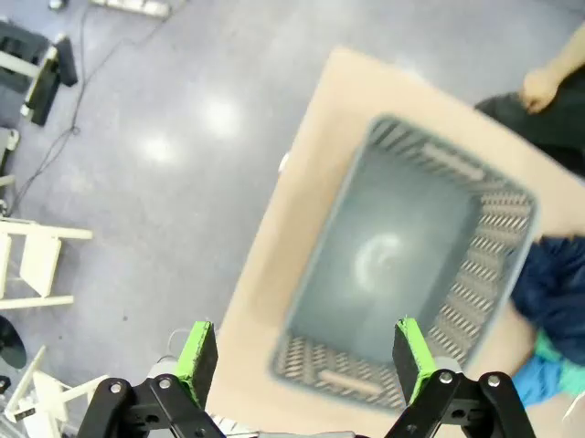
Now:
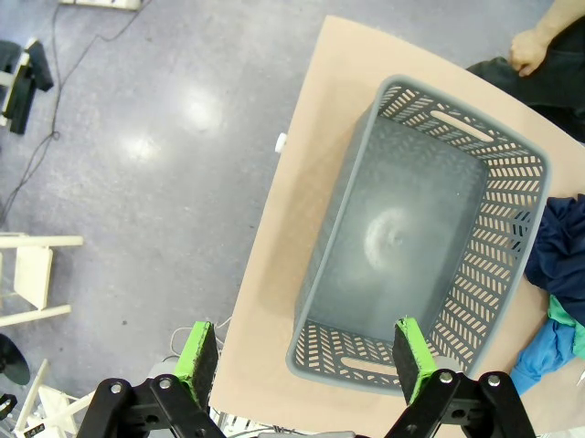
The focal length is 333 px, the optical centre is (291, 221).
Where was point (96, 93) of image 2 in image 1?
[118, 93]
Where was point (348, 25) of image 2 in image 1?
[356, 56]
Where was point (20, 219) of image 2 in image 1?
[32, 207]
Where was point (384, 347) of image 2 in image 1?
[363, 366]
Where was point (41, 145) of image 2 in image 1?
[60, 138]
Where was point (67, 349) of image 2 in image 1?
[66, 338]
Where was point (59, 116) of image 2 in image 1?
[81, 112]
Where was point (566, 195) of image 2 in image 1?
[560, 235]
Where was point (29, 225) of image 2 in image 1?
[41, 215]
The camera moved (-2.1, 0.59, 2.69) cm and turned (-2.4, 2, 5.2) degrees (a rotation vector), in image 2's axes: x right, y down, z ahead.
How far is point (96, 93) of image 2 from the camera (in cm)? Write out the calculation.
In image 1: (118, 93)
Lens distortion: too large to triangulate
Estimated depth ≈ 121.6 cm
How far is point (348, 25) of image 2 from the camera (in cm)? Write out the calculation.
In image 1: (356, 56)
Lens distortion: too large to triangulate
Estimated depth ≈ 37.8 cm
